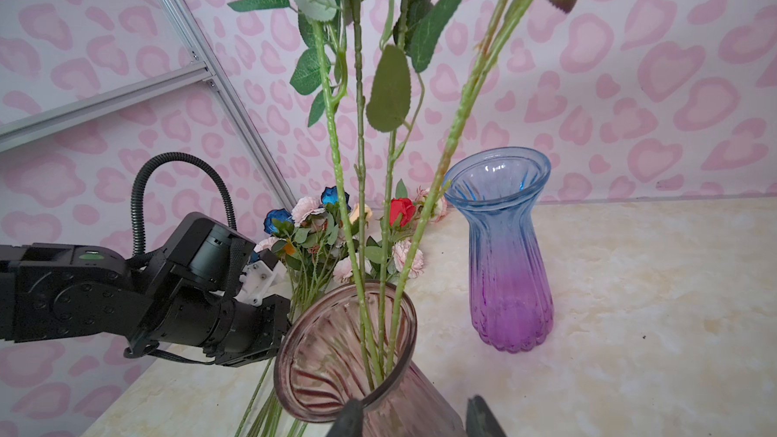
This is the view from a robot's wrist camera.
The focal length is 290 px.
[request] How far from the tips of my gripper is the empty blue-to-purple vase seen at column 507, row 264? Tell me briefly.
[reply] Something like 229 mm.
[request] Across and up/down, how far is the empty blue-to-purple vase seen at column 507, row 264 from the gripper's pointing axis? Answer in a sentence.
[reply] The alignment correction needed for the empty blue-to-purple vase seen at column 507, row 264 in the gripper frame is 101 mm to the right and 62 mm down.
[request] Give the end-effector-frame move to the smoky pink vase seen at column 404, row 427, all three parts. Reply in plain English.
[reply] To get to the smoky pink vase seen at column 404, row 427: 4 mm to the left, 114 mm down and 70 mm forward.
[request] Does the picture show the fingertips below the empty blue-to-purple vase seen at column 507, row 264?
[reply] Yes.
